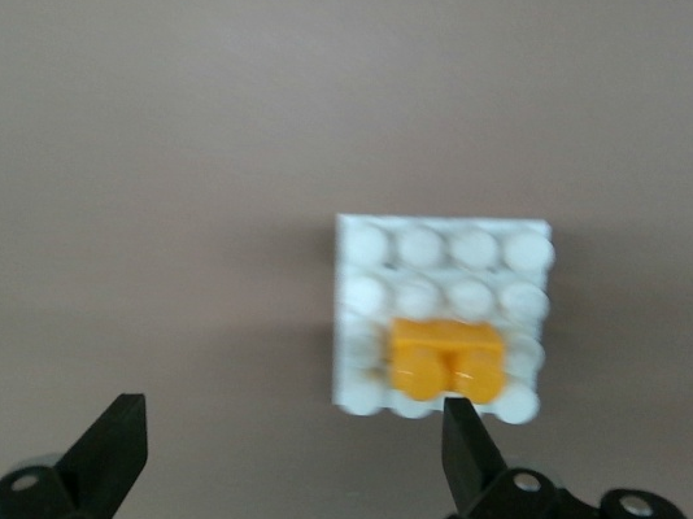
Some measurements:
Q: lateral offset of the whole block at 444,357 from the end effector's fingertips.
About 75 millimetres to the right, I think.
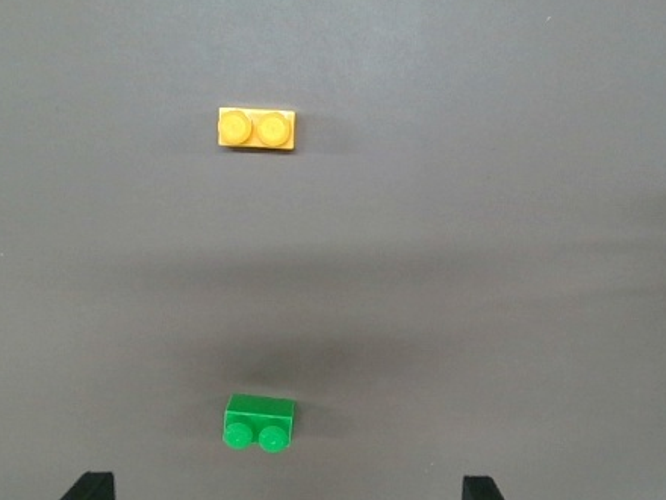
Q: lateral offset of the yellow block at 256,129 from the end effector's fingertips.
About 49 millimetres to the left, I think.
